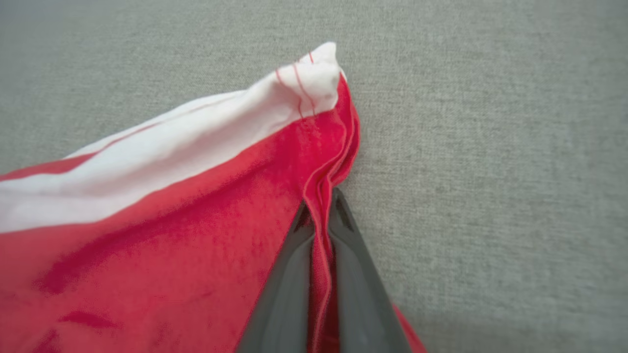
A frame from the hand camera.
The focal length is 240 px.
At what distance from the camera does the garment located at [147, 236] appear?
10.0cm
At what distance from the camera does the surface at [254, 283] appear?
8.8cm
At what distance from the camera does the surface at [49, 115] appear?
13.4cm
